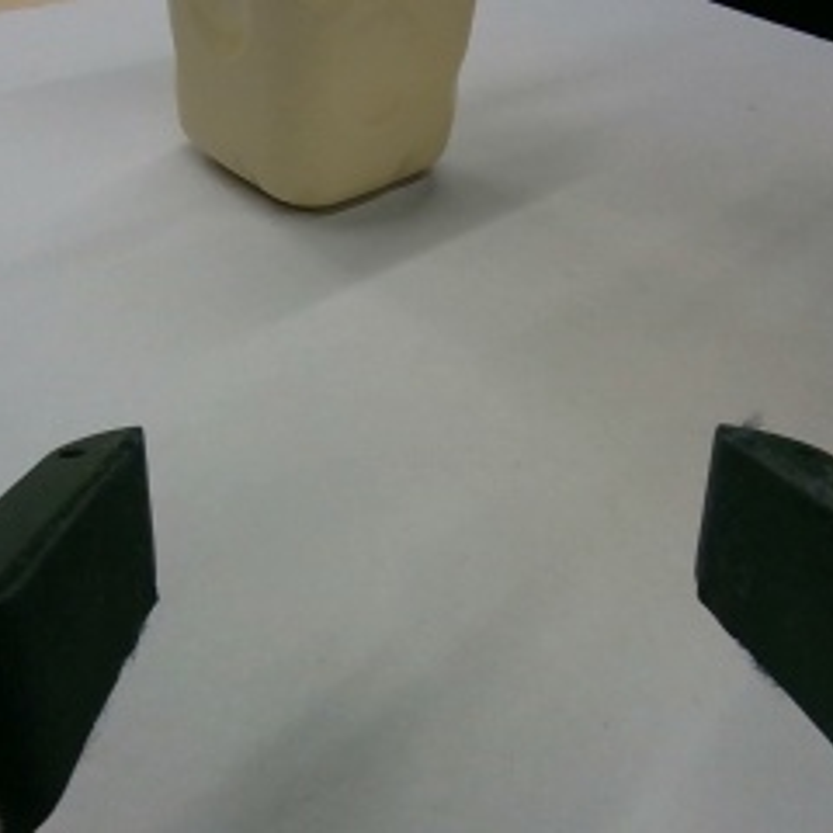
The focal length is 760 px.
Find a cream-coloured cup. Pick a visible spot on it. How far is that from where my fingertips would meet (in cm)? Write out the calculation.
Where the fingertips would meet: pixel (432, 467), depth ≈ 11.4 cm
Cream-coloured cup: pixel (314, 78), depth ≈ 22.5 cm
Forward = object depth − fingertip depth = 22.5 − 11.4 = 11.1 cm
Right of the fingertips ≈ -2.6 cm
Down from the fingertips ≈ -10.9 cm
Distance = √(forward² + right² + down²) = √(11.1² + (-2.6)² + (-10.9)²) = 15.8 cm
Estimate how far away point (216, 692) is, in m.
0.142
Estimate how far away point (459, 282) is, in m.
0.247
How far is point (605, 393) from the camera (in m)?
0.214
